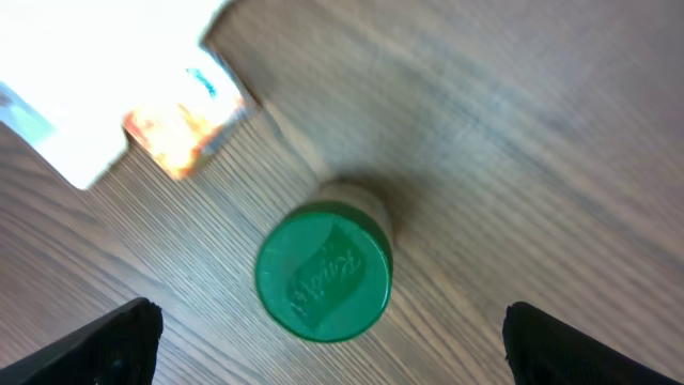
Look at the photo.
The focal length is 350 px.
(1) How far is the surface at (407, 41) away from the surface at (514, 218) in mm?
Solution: 133 mm
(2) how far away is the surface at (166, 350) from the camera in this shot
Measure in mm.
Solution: 285 mm
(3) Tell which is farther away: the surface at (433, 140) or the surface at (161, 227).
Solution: the surface at (161, 227)
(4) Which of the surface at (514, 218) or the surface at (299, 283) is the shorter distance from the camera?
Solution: the surface at (299, 283)
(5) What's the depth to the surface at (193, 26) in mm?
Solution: 217 mm
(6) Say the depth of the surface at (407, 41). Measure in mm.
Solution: 215 mm
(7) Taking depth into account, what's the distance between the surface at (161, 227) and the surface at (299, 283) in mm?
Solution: 156 mm
